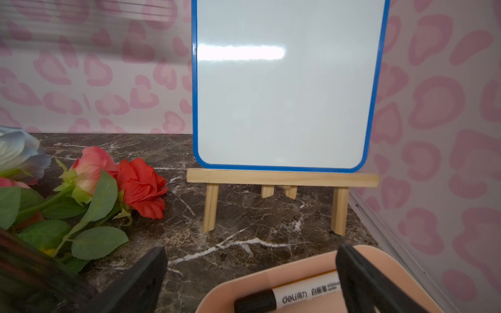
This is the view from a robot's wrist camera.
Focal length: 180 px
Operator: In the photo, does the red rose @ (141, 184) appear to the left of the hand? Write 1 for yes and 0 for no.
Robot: 1
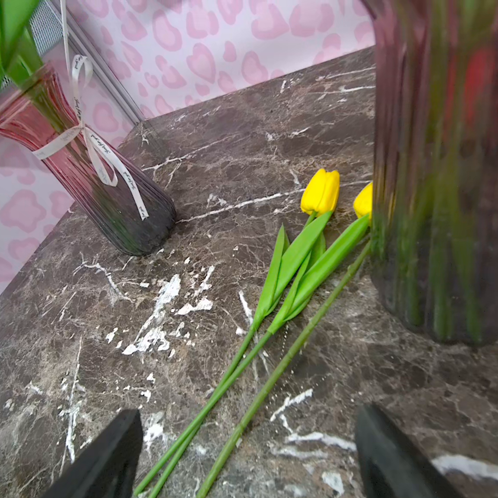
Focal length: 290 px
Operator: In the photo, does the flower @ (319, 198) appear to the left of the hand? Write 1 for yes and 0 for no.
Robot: 0
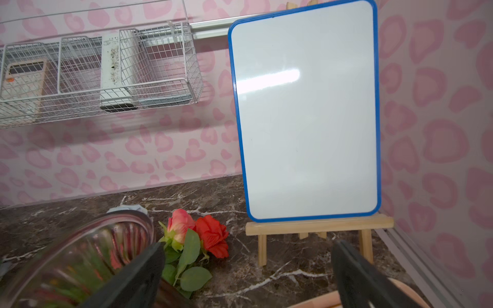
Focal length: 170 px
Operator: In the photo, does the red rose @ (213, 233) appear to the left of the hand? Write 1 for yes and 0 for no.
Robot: 1
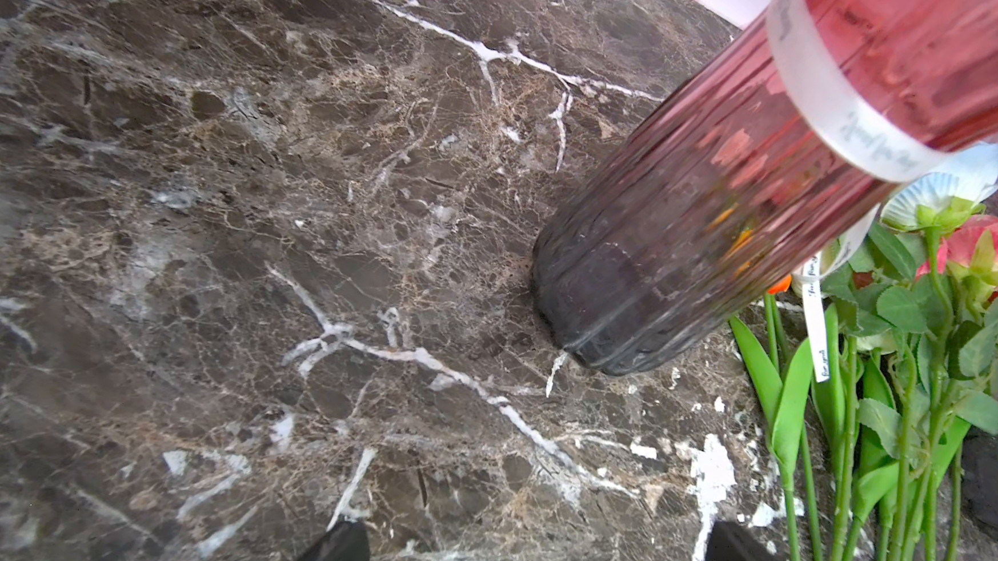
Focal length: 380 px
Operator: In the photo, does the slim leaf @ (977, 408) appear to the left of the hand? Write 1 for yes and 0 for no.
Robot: 0
